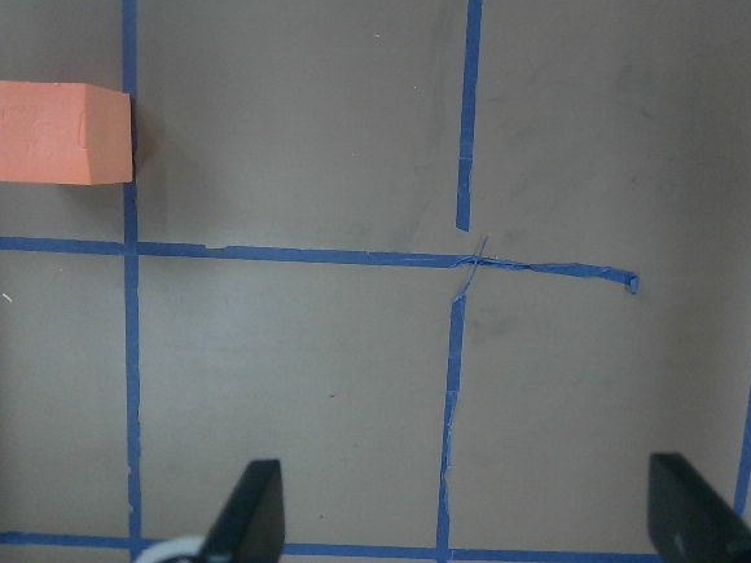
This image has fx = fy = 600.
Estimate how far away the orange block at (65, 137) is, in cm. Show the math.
True span ≈ 6.1 cm
Endpoints: (64, 182), (67, 82)
Apparent span = sqrt((67 - 64)^2 + (182 - 82)^2) = 100 px
Depth = focal length * true span / apparent span = 600 * 6.1 / 100 = 36.6 cm
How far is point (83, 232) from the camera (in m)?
0.441
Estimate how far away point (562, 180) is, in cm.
44.2
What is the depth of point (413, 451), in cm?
46.9
